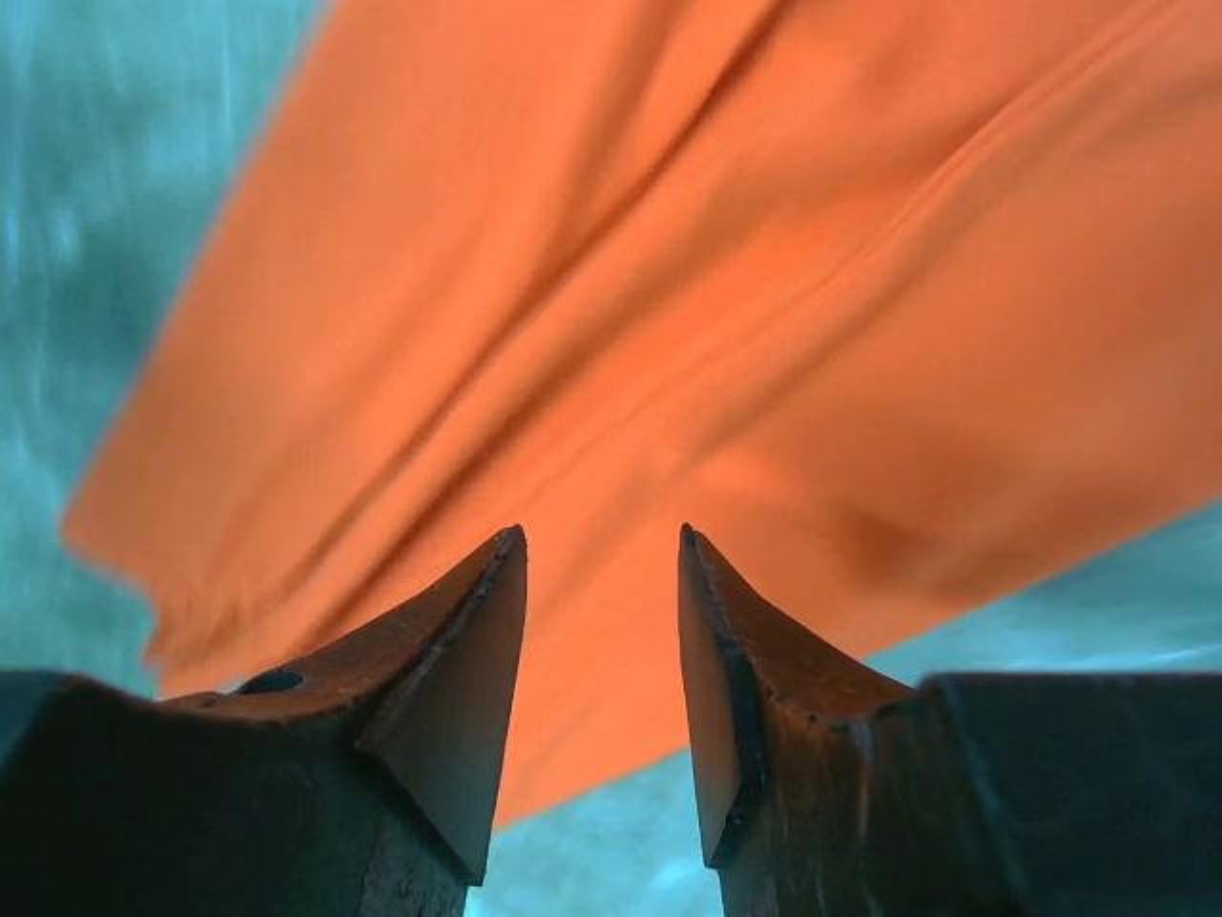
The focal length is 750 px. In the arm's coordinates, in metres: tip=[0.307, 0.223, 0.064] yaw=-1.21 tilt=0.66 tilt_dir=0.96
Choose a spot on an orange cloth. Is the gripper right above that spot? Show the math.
Orange cloth: pixel (842, 285)
Where the gripper would land: (691, 462)
Offset right in the picture ≈ 0.035 m
Offset up in the picture ≈ 0.047 m
Picture right, in the arm's axes = (cos(yaw), sin(yaw)) = (cos(-1.21), sin(-1.21)) = (0.353, -0.936)
Picture up, in the arm's axes = (-sin(yaw), cos(yaw)) = (0.936, 0.353)
Move = offset right * picture right + offset up * picture up = 0.035 * (0.353, -0.936) + 0.047 * (0.936, 0.353) = (0.056, -0.016) m
New position = tip + move = (0.307, 0.223) + (0.056, -0.016) = (0.363, 0.207) m
Distance to move = sqrt(0.056^2 + (-0.016)^2) = 0.058 m
Lined up (within 0.02 m)? 0.058 >= 0.02, so no
